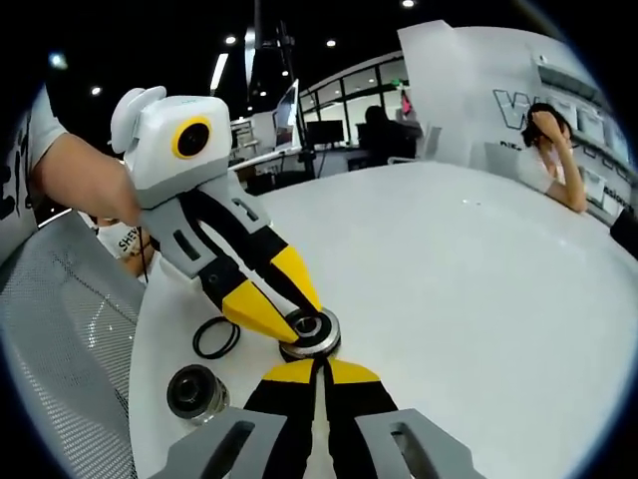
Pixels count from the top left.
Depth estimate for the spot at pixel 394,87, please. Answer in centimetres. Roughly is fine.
229 centimetres.
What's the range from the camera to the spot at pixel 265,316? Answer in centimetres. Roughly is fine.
11 centimetres.
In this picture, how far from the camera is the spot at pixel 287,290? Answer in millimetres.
140 millimetres.
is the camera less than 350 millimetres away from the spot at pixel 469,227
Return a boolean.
True
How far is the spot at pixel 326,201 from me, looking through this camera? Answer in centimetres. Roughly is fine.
43 centimetres.
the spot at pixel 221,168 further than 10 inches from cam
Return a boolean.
False
